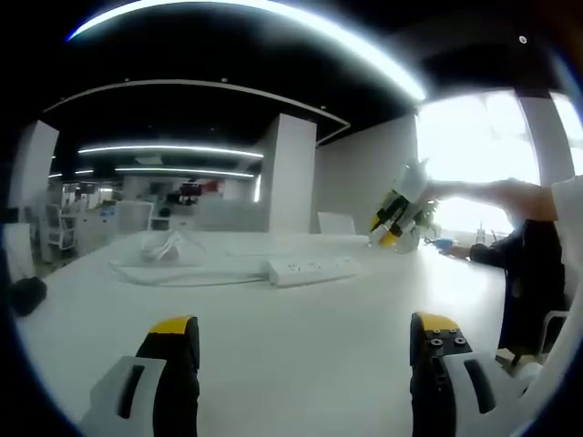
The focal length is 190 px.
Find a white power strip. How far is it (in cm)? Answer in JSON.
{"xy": [288, 272], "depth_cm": 31.5}
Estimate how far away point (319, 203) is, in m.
3.429
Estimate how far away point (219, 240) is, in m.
0.575
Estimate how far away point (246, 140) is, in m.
3.777
